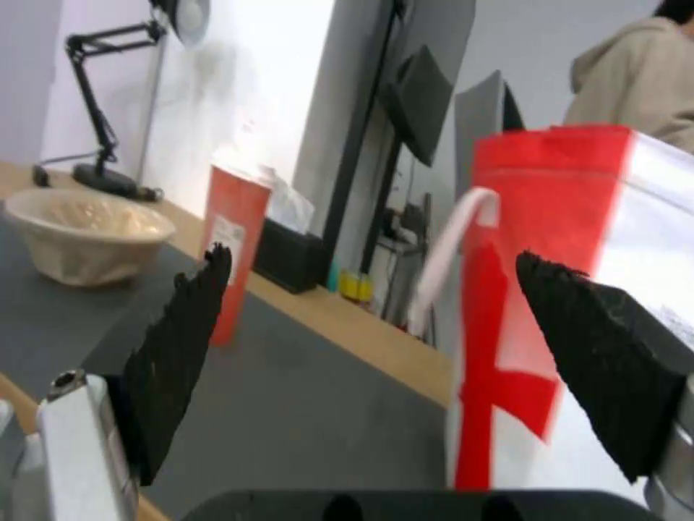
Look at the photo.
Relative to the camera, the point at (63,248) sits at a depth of 42 cm.
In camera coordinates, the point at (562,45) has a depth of 245 cm.
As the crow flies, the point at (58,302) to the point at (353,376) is 42 cm.
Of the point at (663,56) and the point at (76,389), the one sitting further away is the point at (663,56).
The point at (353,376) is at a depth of 57 cm.
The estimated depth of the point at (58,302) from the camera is 46 cm.
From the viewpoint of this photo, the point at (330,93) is 100 cm away.
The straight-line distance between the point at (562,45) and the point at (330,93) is 226 cm.
